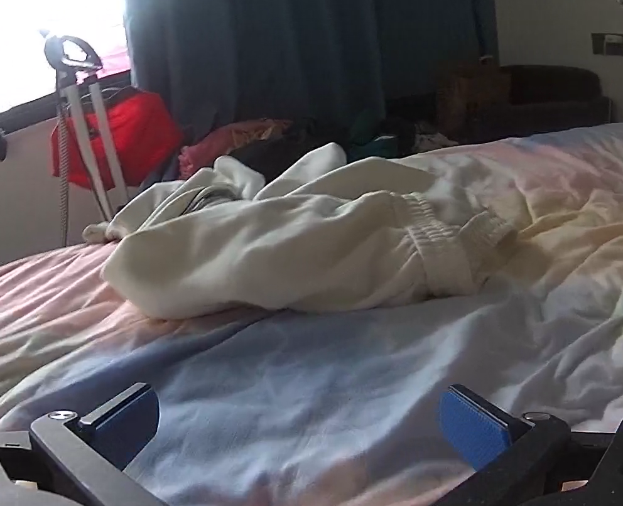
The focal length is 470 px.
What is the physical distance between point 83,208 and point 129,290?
1.326 meters

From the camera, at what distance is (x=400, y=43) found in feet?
5.767

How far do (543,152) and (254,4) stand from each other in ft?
3.989

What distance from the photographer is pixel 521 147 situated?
81.3cm

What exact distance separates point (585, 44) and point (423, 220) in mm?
1586

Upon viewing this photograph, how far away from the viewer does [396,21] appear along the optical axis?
67.86 inches

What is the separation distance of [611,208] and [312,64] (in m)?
1.362

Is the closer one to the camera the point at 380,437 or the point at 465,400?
the point at 465,400

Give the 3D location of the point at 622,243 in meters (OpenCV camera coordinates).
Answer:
(0.365, -0.015, 0.460)

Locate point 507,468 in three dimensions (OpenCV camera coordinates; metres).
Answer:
(0.036, 0.038, 0.072)

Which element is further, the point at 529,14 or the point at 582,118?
the point at 529,14

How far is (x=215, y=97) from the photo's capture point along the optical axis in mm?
1558

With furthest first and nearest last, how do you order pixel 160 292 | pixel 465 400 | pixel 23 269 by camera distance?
pixel 23 269, pixel 160 292, pixel 465 400

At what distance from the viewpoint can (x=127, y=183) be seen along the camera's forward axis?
1.324 meters

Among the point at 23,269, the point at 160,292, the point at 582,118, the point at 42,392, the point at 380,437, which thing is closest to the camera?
the point at 380,437

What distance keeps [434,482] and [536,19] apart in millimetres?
1986

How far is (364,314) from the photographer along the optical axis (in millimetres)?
401

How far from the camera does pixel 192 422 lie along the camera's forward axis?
0.303 m

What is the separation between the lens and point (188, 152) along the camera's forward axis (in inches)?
55.99

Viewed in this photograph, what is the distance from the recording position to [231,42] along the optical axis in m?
1.523

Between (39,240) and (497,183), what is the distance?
160.9cm

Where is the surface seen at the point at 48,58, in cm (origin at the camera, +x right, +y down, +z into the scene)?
(-61.7, -46.7, 90.7)

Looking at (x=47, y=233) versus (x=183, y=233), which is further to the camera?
(x=47, y=233)
